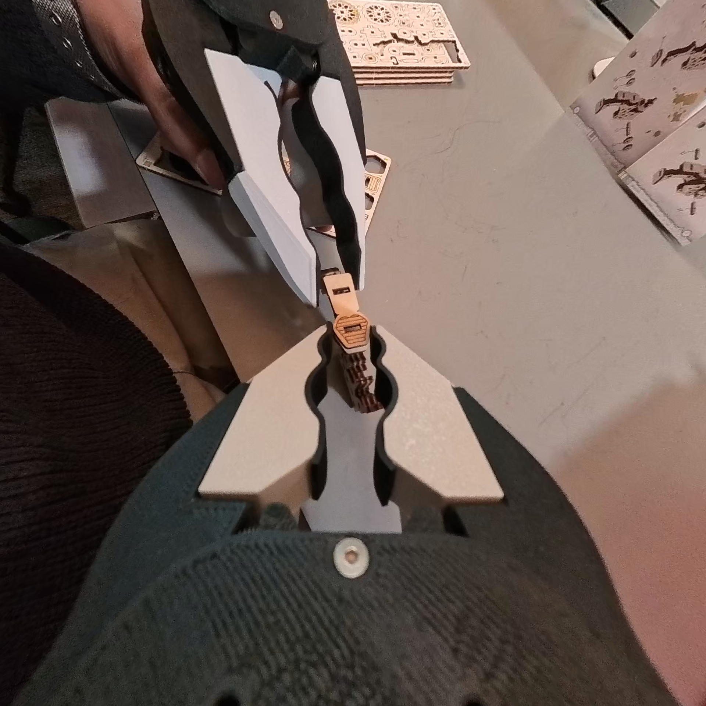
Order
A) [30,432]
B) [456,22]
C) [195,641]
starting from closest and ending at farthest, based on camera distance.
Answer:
[195,641] → [30,432] → [456,22]

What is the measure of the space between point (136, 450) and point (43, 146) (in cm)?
140.3

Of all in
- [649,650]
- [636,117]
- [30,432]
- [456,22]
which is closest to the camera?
[30,432]

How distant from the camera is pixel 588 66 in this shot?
335mm

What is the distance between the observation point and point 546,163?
0.276 meters

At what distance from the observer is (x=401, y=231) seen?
0.227 meters

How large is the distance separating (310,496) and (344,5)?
0.411 meters

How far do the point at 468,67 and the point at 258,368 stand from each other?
1.119 ft

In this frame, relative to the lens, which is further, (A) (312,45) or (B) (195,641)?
(A) (312,45)

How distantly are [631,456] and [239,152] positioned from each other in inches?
11.44

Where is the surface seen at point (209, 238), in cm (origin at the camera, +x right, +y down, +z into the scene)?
(-9.7, -7.7, 19.9)

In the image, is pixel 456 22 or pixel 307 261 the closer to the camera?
pixel 307 261

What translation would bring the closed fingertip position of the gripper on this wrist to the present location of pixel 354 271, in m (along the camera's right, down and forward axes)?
(0.001, -0.031, 0.011)

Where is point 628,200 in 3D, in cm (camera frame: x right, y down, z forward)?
(26.0, -14.3, 27.9)

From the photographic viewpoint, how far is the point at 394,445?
7.4 cm

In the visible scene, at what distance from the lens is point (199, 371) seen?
0.874ft

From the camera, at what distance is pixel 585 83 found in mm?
324

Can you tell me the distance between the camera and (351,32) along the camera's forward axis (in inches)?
10.48

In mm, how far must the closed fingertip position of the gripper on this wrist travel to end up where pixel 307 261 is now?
38

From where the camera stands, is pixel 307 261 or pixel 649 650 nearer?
pixel 307 261

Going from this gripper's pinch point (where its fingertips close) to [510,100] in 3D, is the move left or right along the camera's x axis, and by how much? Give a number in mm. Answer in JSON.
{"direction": "right", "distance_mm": 156}

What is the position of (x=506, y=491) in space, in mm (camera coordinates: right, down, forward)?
(33, 30, 64)

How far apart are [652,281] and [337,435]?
0.299m

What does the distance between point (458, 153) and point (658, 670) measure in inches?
14.74

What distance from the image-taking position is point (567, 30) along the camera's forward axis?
350 mm

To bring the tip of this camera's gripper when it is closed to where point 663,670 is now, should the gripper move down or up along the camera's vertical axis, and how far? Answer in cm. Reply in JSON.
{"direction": "down", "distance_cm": 19.2}

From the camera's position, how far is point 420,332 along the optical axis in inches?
8.05
